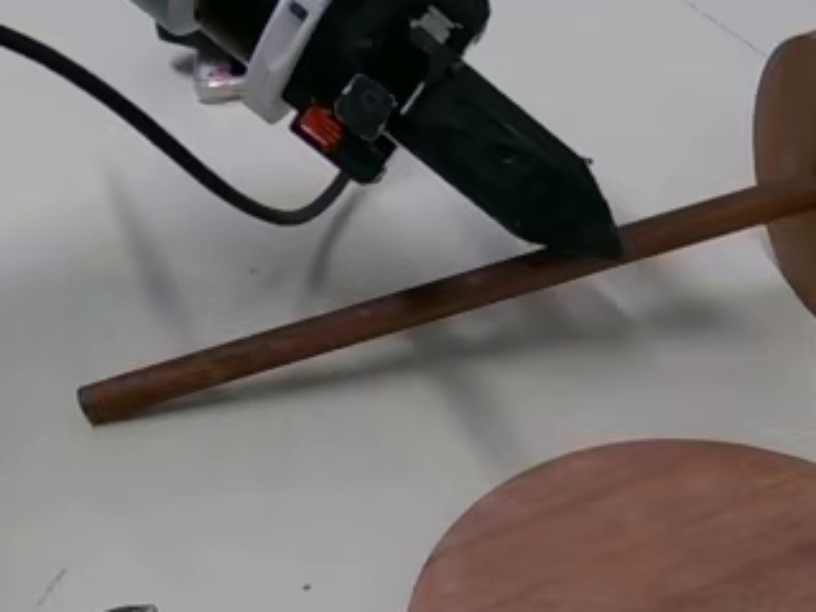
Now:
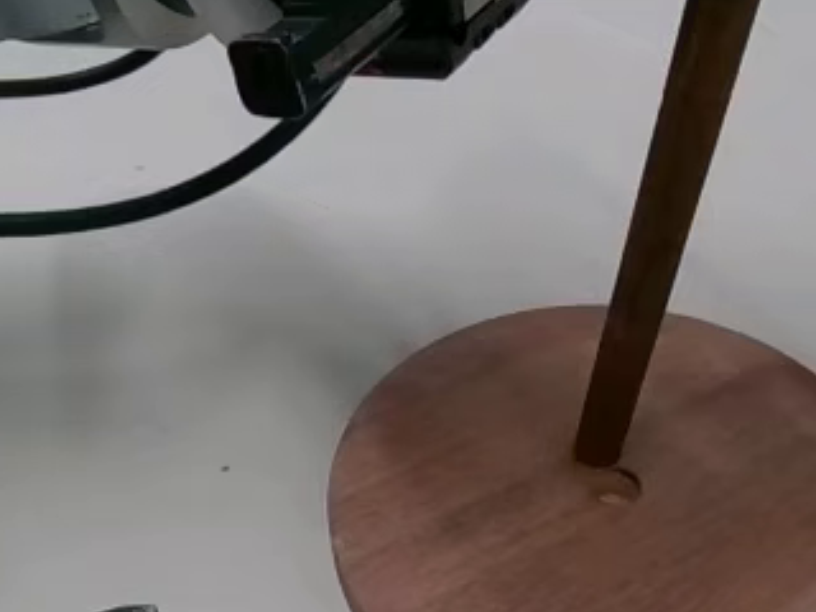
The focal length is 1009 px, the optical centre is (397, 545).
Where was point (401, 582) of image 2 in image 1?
out of view
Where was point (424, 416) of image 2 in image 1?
[511, 550]
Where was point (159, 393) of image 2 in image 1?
[247, 504]
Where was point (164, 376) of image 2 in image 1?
[254, 485]
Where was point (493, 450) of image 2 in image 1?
[580, 591]
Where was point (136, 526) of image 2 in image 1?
out of view
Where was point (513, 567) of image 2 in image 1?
out of view
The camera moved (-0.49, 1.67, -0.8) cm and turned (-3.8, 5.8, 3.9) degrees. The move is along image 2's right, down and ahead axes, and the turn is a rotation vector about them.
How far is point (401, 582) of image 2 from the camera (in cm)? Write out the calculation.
Match in image 1: out of view, so can't triangulate
Depth ~ 22.9 cm
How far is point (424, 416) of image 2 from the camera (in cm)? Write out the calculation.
Match in image 1: (511, 550)
Lens distortion: small
Without the rotation = (511, 550) rotated by (3.8, -5.8, -3.9) degrees = (406, 479)
Disparity in y = 479 - 416 = 63 px
Pixels from centre = 479 - 545 = -66 px
Depth = (focal length * move down - pixels from centre * move ahead) / disparity = (1009 * 1.67 - (-66) * (-0.8)) / 63 = (1685.03 - 52.8) / 63 = 1632.23 / 63 = 25.9 cm
